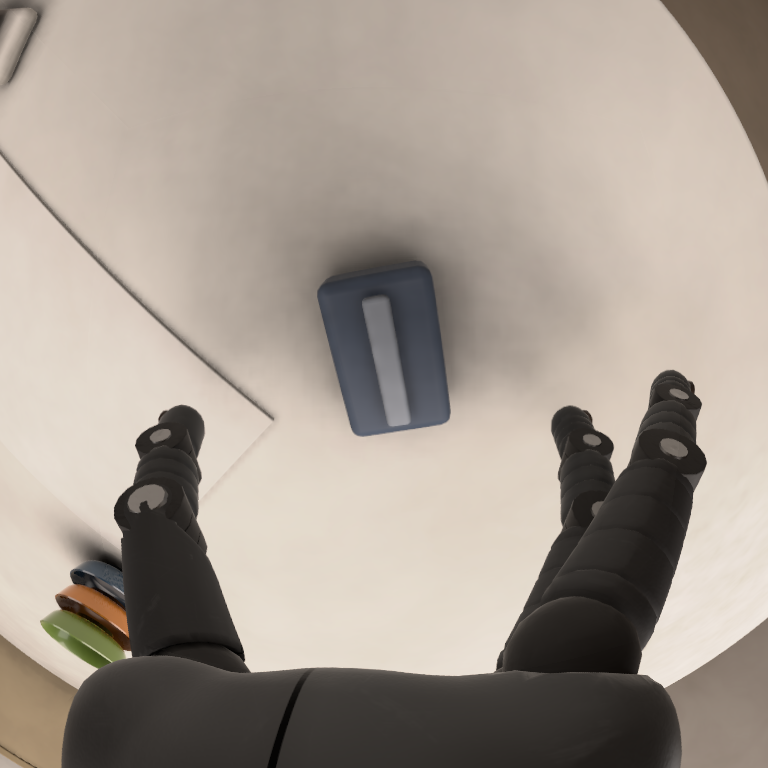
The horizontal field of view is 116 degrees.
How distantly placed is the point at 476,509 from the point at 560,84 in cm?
23.1

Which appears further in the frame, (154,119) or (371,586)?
(371,586)

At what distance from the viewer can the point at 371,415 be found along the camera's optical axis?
0.160 metres

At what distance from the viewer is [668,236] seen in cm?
14.2

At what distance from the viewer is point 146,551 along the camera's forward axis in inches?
2.59

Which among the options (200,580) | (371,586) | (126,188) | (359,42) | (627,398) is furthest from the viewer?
(371,586)

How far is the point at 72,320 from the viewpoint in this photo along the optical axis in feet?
0.528

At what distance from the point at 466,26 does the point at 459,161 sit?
6.6 centimetres

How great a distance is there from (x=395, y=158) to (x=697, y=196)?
15.8 centimetres

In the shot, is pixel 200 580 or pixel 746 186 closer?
pixel 200 580

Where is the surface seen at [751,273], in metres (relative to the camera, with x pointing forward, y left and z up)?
(0.145, -0.223, 0.067)

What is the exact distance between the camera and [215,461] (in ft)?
0.653

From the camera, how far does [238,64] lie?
113mm

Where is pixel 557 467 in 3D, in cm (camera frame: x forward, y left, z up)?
(20.2, -10.2, -4.9)

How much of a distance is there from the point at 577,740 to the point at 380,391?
0.139 meters

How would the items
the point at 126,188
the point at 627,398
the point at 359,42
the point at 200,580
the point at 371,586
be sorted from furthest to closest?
1. the point at 371,586
2. the point at 627,398
3. the point at 126,188
4. the point at 359,42
5. the point at 200,580

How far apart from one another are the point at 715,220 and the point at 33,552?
2.252 ft

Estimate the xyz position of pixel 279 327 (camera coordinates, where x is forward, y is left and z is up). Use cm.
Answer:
(16.8, 4.8, 2.6)

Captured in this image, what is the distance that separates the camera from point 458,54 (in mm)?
113

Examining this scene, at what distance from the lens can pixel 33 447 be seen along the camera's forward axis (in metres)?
0.204

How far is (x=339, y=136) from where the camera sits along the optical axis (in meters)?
0.131

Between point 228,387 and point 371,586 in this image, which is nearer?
point 228,387

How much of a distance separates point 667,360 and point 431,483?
15.4cm
